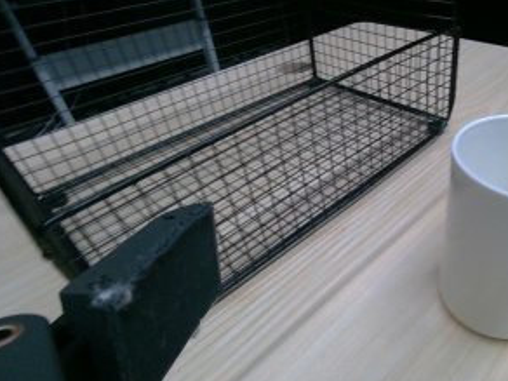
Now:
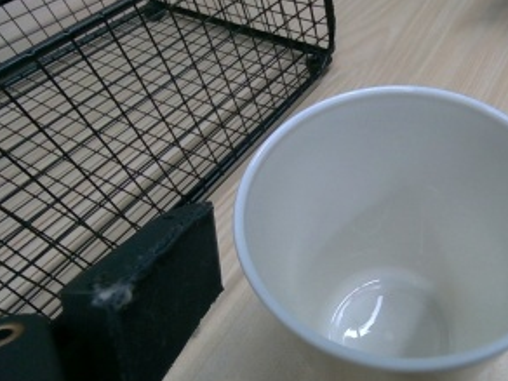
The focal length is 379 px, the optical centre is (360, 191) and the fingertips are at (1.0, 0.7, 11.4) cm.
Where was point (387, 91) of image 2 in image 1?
[505, 117]
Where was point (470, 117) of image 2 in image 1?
out of view
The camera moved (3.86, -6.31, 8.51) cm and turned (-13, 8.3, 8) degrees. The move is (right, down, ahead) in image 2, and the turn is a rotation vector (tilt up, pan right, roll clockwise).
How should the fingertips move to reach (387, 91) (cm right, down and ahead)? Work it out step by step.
Match in image 1: (505, 117)
Lens distortion: small
Corrected for the turn = (505, 117) rotated by (13, -8.3, -8) degrees = (436, 10)
Parallax in y = 10 - 91 = -81 px
Pixels from centre = 10 - 191 = -181 px
Depth = (focal length · move down - pixels from centre · move ahead) / parallax = (379 · (-6.31) - (-181) · 8.51) / (-81) = (-2391.49 - (-1540.31)) / (-81) = -851.18 / (-81) = 10.5 cm
Right of the camera = (x - centre x) · depth / focal length = (387 - 360) · 10.5 / 379 = 0.7 cm
Down from the camera = (y - centre y) · depth / focal length = (91 - 191) · 10.5 / 379 = -2.8 cm
Offset = (right, down, depth) - fingertips = (0.7, -2.8, 10.5) - (1.0, 0.7, 11.4) = (-0.3, -3.5, -0.9) cm
Between the fingers? no
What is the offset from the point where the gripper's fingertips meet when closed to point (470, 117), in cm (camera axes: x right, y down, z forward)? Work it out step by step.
Match in image 1: out of view, so can't triangulate
Estimated depth ≈ 10.3 cm
Right of the camera = (x - centre x) · depth / focal length = (470 - 360) · 10.3 / 379 = 3.0 cm
Down from the camera = (y - centre y) · depth / focal length = (117 - 191) · 10.3 / 379 = -2.0 cm
Offset = (right, down, depth) - fingertips = (3.0, -2.0, 10.3) - (1.0, 0.7, 11.4) = (2.0, -2.7, -1.1) cm
Between the fingers? no
